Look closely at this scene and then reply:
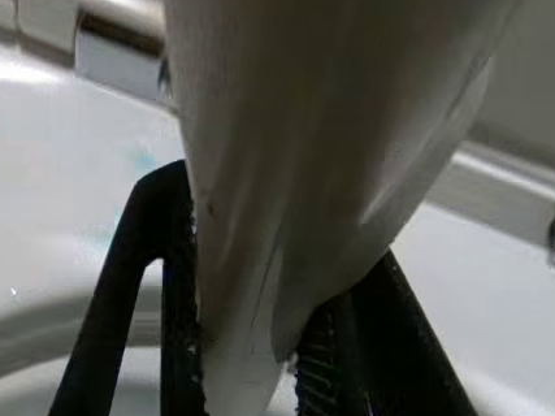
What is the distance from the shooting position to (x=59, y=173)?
0.870ft

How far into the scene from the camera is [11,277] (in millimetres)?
247

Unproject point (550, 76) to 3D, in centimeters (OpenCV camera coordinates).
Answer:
(7.2, -3.5, 23.8)

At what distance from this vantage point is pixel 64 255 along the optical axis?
0.832ft

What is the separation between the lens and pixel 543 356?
10.91 inches

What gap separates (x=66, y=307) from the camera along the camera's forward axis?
0.849 feet

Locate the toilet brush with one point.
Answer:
(338,27)

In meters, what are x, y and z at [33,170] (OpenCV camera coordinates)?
(-0.080, -0.012, 0.263)

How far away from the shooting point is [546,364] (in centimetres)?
27.6

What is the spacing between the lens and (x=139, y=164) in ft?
0.899

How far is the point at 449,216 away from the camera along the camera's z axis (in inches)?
11.46
